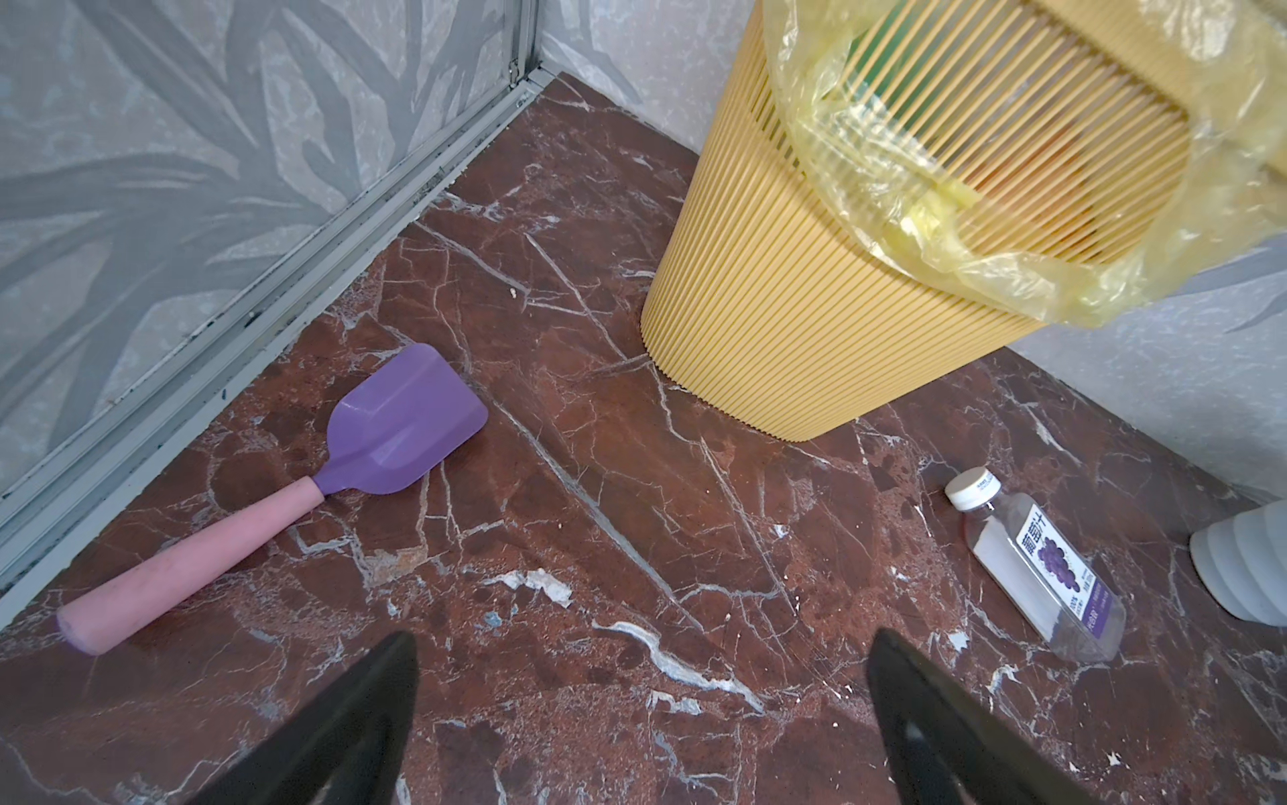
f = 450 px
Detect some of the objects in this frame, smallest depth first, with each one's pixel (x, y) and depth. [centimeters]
yellow plastic bag: [1078, 162]; 15.0 cm
yellow trash can: [759, 304]; 26.7 cm
purple toy shovel: [390, 430]; 28.1 cm
clear plastic bottle: [1081, 619]; 36.4 cm

